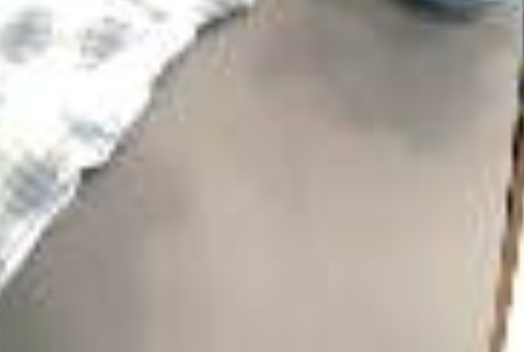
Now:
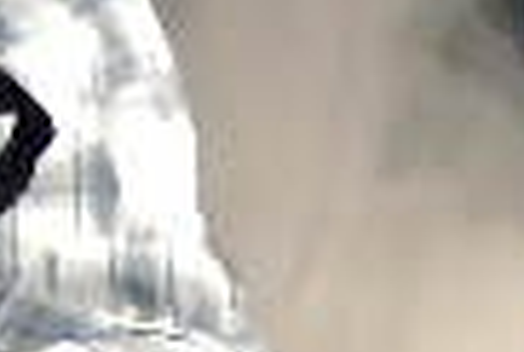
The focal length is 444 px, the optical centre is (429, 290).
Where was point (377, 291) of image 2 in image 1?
[256, 194]
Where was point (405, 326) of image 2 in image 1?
[295, 235]
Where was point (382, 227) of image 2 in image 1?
[255, 131]
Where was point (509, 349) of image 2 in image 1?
[432, 275]
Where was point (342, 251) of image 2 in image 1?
[215, 151]
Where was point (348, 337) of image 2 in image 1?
[230, 243]
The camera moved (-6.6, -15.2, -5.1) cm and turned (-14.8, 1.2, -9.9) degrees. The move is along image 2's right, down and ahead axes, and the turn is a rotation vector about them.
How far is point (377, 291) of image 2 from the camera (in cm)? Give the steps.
In image 1: (256, 194)
Lens distortion: too large to triangulate
Depth ≈ 30.1 cm
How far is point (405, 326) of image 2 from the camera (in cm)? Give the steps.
In image 1: (295, 235)
Lens distortion: small
Corrected for the turn = (295, 235) rotated by (14.8, -1.2, 9.9) degrees = (297, 86)
Disparity in y = 86 − 326 = -240 px
Pixels from centre = 86 − 290 = -204 px
Depth = (focal length × move down − pixels from centre × move ahead) ÷ disparity = (444 × (-15.2) − (-204) × (-5.1)) ÷ (-240) = (-6748.8 − 1040.4) ÷ (-240) = -7789.2 ÷ (-240) = 32.5 cm
